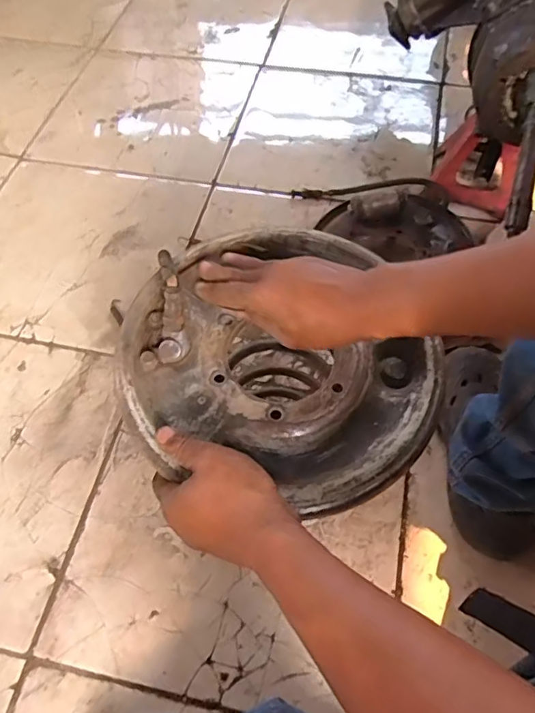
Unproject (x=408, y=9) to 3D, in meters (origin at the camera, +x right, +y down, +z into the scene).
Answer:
(0.261, -0.644, 0.993)

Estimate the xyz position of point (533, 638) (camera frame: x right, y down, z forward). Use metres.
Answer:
(0.166, 0.176, 0.333)

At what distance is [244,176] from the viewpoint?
1.027m

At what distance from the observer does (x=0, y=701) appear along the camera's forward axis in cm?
59.4

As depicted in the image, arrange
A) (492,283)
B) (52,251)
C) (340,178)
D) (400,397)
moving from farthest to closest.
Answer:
(340,178), (52,251), (400,397), (492,283)

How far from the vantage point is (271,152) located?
1.052m

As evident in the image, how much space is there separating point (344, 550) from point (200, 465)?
373mm

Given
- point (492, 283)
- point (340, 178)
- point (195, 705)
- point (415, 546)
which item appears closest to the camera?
point (492, 283)

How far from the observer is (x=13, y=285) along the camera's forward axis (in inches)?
34.55

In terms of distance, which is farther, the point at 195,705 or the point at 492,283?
the point at 195,705

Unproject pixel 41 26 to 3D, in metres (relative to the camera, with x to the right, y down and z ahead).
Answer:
(-0.549, -0.803, 1.301)

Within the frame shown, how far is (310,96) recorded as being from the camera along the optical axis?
115.6cm

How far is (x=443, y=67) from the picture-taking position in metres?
1.245

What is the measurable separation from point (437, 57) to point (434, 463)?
1.003m

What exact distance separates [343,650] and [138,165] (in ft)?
3.194

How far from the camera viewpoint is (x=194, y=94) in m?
1.162

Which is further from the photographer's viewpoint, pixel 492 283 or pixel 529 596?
pixel 529 596

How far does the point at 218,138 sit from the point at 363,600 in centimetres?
98.0

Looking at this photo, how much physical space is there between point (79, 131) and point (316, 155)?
1.625 feet

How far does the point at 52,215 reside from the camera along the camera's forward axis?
96.9 centimetres

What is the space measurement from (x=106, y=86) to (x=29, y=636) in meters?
1.086

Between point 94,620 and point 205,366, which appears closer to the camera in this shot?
point 205,366

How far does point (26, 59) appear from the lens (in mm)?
1232
